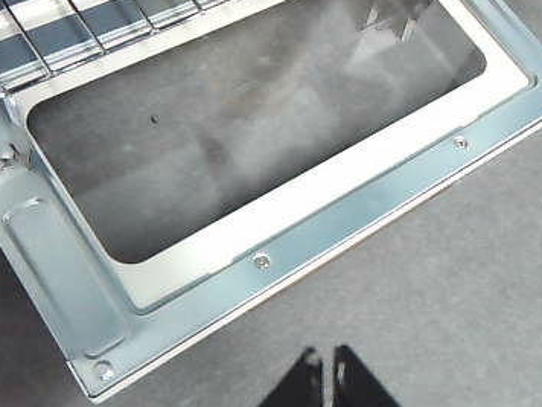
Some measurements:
Operator: how far away is the surface at (323,375) from the surface at (79,217)
Give it in centimeters.
Robot: 21.0 cm
Operator: Estimate the camera's range to the surface at (344,22). Give it in centimeters.
Robot: 41.4 cm
Operator: Which lies at a shorter distance from the camera: the surface at (323,375) or the surface at (79,217)?
Robot: The surface at (323,375)
Operator: In terms of depth, which comes first from the camera: the surface at (111,343) or the surface at (145,107)?
Robot: The surface at (111,343)
Operator: What's the spatial distance between the surface at (145,107) and the surface at (186,16)? Give it in centimeters.
Robot: 6.0 cm
Operator: Report the point-to-point distance between the surface at (312,387) and the surface at (111,343). Give it in centimeters.
Robot: 18.2 cm
Operator: Is the camera closer to the surface at (312,387) than to the surface at (186,16)?
Robot: Yes
